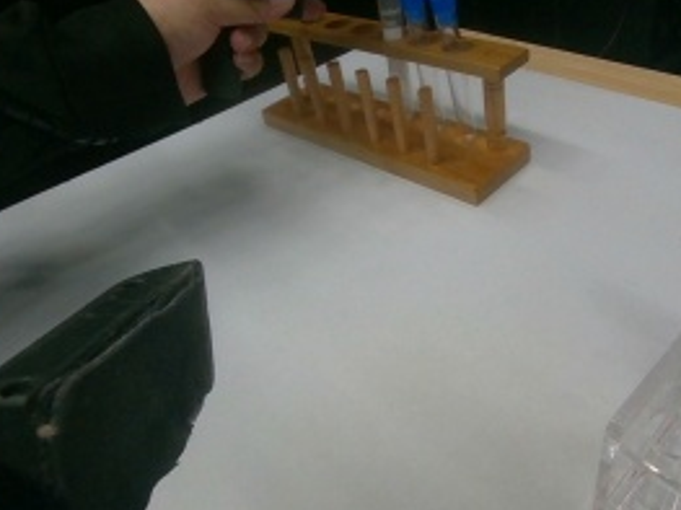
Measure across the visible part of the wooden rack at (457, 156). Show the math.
True span ≈ 9.2 cm
Edge pixels: (387, 169), (409, 42)
Apparent span = √((409 − 387)² + (169 − 42)²) = 129 px
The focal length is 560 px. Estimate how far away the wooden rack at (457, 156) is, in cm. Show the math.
Distance = focal length × true span / apparent span = 560 × 9.2 / 129 = 39.9 cm
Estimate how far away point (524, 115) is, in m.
0.471
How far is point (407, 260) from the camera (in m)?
0.348
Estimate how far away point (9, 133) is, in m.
0.299
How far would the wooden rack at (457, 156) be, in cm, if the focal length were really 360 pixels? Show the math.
Distance = focal length × true span / apparent span = 360 × 9.2 / 129 = 25.7 cm
